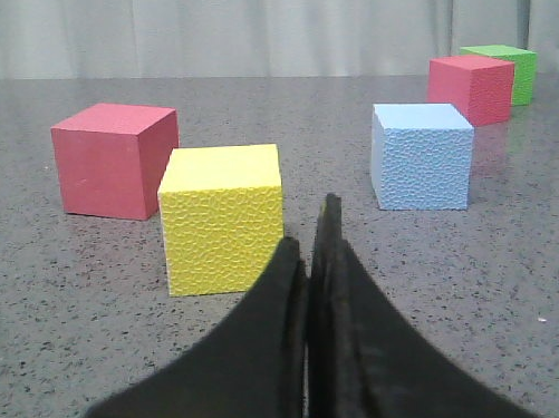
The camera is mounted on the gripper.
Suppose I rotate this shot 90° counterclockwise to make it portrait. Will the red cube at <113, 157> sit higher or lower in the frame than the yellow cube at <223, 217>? lower
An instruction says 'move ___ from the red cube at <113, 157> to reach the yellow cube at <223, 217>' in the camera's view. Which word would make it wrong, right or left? left
